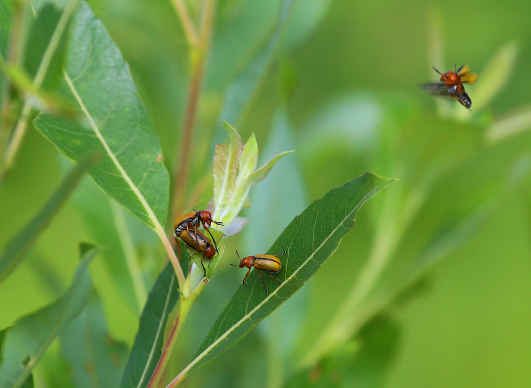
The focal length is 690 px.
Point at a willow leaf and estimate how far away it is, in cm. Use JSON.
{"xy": [295, 263], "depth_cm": 9.1}
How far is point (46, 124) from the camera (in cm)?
9.1
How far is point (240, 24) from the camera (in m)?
0.168
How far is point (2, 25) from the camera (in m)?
0.086
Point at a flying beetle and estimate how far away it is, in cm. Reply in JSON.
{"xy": [452, 85], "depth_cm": 12.5}
